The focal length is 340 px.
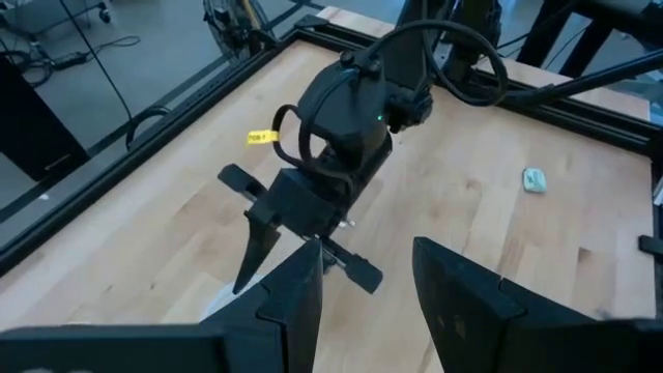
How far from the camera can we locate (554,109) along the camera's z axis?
0.625 metres

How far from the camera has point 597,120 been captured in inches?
24.21

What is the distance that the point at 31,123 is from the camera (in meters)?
1.449

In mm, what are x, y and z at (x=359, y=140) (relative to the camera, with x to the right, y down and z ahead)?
(20, -39, 263)

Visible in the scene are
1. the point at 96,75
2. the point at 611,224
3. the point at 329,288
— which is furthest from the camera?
the point at 96,75

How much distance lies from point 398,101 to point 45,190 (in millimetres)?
1915

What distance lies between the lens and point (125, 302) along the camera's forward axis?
39.8 cm

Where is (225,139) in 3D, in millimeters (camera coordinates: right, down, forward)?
(-185, -86, 571)

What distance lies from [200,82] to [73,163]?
85.2 cm

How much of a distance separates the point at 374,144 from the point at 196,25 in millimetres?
2792

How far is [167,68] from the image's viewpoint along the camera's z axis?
2.211 metres

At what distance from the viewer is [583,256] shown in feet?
1.492

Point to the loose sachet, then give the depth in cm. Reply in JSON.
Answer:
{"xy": [534, 178], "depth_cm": 53.5}

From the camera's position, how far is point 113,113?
6.383 ft

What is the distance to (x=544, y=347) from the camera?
0.049m

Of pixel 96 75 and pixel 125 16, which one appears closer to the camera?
pixel 96 75

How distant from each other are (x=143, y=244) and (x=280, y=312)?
0.459m

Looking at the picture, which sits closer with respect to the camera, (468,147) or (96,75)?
(468,147)
